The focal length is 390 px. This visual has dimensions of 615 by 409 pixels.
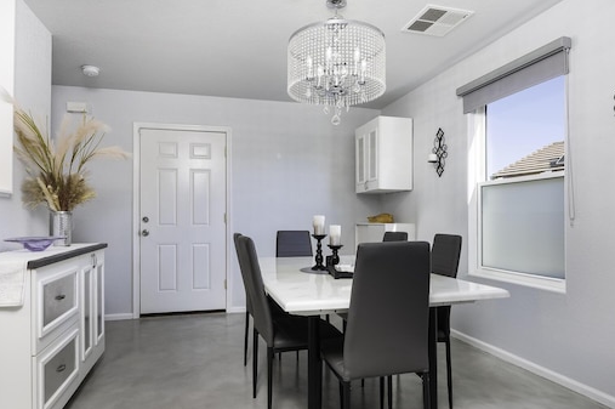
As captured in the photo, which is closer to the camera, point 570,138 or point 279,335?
point 279,335

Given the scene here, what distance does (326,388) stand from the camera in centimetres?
243

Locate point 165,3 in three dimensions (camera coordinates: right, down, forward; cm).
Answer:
(-94, -132, 260)

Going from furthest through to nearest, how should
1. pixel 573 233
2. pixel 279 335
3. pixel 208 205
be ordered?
pixel 208 205, pixel 573 233, pixel 279 335

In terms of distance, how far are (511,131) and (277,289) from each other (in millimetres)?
2458

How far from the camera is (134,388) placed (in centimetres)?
244

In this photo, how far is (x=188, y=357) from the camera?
3.03 m

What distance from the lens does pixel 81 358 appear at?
231 cm

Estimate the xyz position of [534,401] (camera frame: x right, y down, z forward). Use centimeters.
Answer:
(134, 117, 232)

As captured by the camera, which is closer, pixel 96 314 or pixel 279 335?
pixel 279 335

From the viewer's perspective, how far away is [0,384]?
1622 mm

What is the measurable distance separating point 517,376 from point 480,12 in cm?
250

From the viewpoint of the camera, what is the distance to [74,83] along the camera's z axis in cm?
407

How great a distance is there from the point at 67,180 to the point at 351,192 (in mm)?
3233

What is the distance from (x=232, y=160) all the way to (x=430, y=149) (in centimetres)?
220

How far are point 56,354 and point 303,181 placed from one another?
3325 millimetres

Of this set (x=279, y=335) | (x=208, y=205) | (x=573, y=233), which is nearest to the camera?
(x=279, y=335)

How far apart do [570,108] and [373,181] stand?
2.09m

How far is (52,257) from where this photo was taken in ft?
6.02

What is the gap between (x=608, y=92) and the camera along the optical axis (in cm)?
235

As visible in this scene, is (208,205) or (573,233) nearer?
(573,233)

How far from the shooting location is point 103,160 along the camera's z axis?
13.9ft

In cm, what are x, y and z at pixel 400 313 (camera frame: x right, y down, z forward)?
(38, 45, 162)
